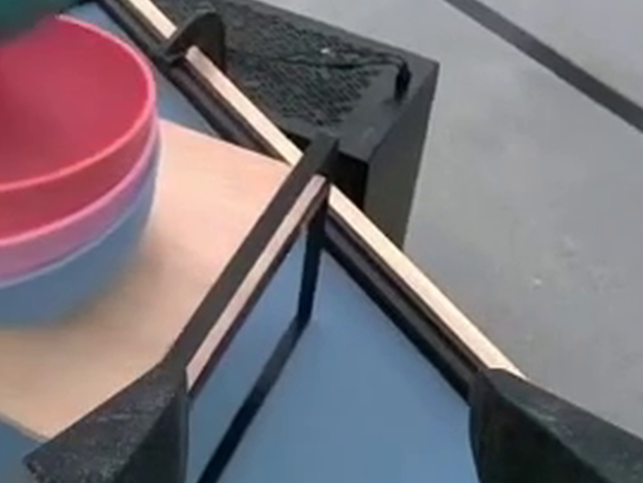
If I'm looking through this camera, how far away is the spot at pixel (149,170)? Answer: 32.6 centimeters
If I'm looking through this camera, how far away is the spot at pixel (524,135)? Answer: 214.6 centimeters
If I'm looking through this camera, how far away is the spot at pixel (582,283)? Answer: 179.6 centimeters
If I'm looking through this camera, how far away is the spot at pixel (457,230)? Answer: 188.9 centimeters
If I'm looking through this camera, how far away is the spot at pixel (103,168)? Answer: 29.1 centimeters
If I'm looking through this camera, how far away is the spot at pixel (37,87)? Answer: 37.4 centimeters
